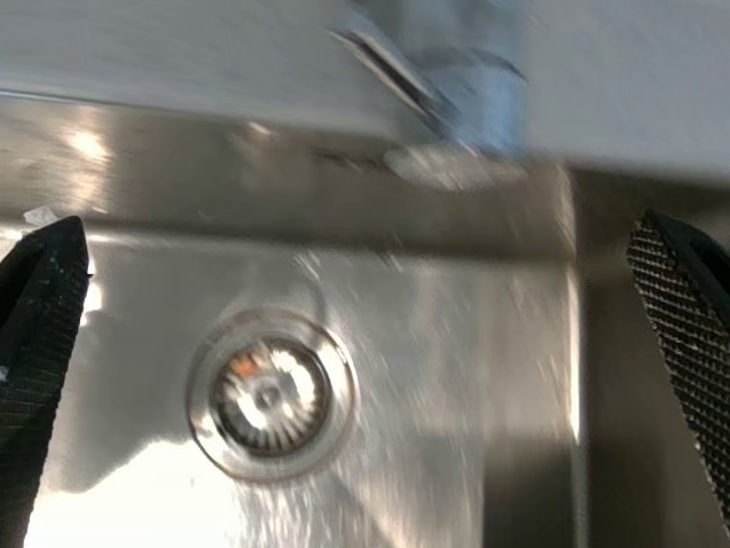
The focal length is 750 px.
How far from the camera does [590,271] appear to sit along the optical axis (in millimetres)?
519

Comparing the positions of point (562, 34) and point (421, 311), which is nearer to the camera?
point (562, 34)

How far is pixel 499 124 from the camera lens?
0.828ft

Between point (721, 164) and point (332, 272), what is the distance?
246 millimetres

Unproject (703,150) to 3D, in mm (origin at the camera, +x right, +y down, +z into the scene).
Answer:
(166, -61, 383)

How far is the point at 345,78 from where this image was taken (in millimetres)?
315

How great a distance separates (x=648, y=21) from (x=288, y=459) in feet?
1.105

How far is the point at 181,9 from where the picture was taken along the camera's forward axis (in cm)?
29.2

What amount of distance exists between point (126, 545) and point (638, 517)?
320mm

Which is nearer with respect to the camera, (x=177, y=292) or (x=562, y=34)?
(x=562, y=34)

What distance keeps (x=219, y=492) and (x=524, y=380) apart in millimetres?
226

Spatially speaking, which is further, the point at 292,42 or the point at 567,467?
the point at 567,467

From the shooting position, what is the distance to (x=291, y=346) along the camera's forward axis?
20.03 inches

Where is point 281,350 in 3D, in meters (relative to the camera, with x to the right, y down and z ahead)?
(-0.058, 0.052, 0.507)

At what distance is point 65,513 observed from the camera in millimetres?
457

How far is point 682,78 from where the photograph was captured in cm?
38.3

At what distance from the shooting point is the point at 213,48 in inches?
11.65

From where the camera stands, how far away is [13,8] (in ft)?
0.875

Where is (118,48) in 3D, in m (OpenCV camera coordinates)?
(-0.096, -0.088, 0.281)

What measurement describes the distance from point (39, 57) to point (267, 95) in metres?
0.089

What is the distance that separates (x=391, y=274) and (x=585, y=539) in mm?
225
